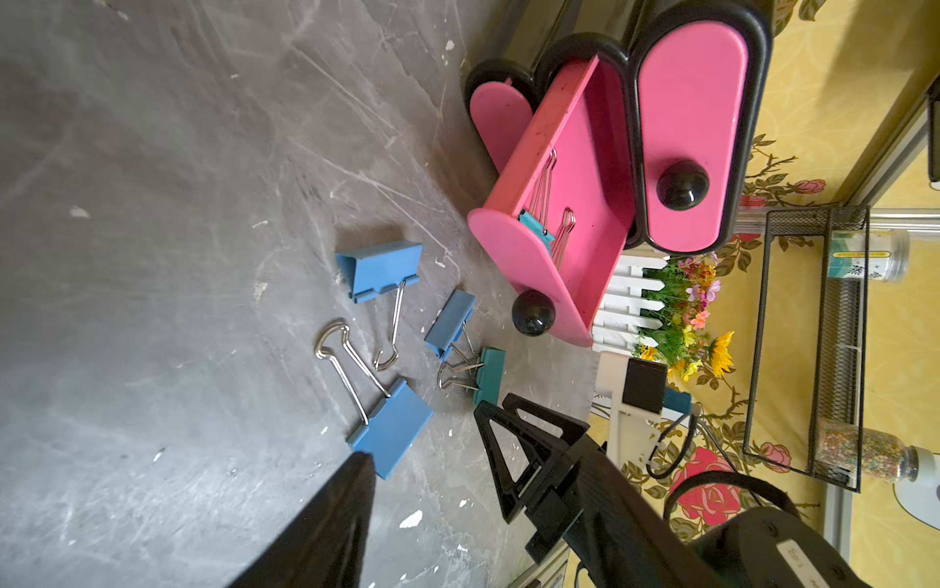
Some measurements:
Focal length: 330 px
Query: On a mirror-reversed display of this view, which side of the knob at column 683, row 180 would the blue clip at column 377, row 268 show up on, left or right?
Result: Right.
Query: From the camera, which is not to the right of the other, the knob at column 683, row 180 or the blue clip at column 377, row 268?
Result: The blue clip.
